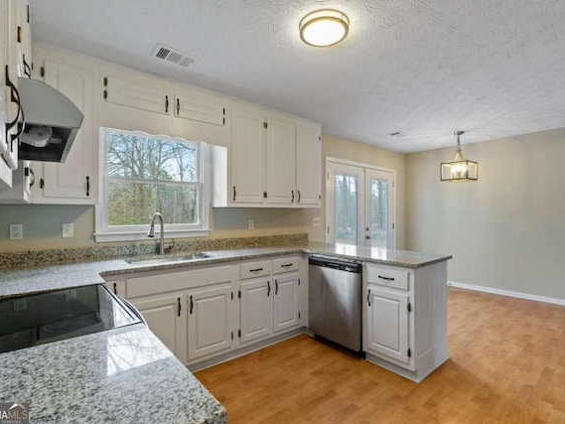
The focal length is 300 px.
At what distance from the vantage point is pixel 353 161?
464 centimetres

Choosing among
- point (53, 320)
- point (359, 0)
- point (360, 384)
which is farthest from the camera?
point (360, 384)

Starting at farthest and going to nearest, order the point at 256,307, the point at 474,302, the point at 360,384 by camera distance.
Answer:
the point at 474,302 → the point at 256,307 → the point at 360,384

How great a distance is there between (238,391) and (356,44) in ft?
8.36

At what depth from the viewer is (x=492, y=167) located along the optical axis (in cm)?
457

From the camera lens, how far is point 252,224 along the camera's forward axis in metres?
3.38

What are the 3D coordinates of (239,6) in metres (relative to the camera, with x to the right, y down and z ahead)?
(-0.24, -1.15, 1.67)

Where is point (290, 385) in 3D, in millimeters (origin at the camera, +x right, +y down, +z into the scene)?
(59, 1270, 2176)

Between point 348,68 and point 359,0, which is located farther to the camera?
point 348,68

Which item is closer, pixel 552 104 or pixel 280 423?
pixel 280 423

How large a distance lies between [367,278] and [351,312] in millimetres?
356

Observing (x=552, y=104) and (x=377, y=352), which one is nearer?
(x=377, y=352)

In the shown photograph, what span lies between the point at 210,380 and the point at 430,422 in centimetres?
151

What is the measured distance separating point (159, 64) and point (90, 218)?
1.33 metres

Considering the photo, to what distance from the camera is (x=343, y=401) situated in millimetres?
2005

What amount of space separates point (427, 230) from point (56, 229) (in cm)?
533

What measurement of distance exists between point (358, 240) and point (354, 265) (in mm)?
2283

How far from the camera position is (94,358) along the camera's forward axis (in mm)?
802

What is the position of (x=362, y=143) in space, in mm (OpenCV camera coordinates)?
(1299, -1106, 4798)

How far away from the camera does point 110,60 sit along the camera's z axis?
2.22m

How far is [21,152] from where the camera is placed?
132cm

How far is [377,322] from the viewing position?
246 centimetres

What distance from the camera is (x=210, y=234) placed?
3.03 m
